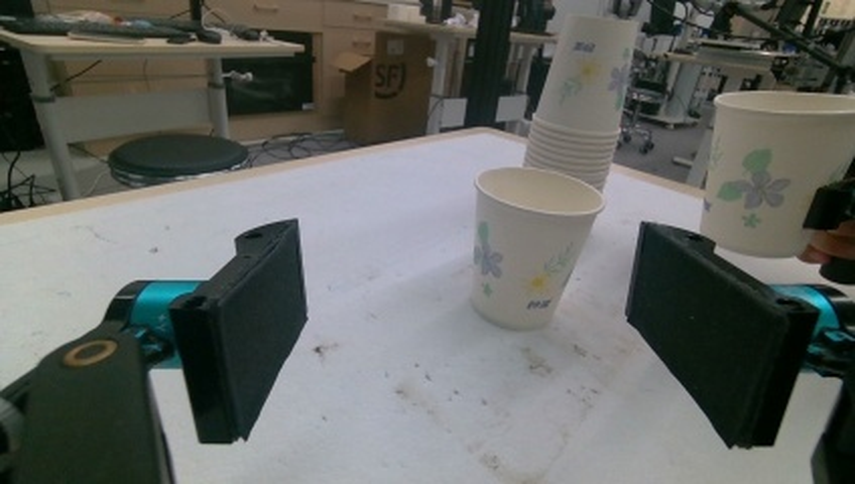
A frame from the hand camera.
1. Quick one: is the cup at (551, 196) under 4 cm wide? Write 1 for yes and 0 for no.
0
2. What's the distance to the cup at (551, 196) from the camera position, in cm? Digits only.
27.8
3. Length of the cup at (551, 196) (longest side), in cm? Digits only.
10.0
